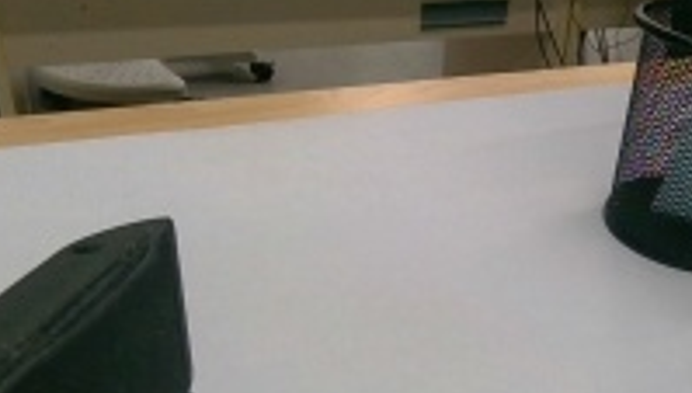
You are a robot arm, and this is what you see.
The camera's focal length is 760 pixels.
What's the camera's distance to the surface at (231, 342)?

around 26.7 cm

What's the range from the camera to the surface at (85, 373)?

around 7.4 cm

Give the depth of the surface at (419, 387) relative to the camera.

around 24.5 cm

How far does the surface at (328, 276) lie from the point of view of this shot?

around 30.2 cm

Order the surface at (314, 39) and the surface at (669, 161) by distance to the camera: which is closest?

the surface at (669, 161)

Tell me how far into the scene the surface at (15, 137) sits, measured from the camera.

around 46.7 cm

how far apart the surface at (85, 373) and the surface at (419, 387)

around 18.3 cm

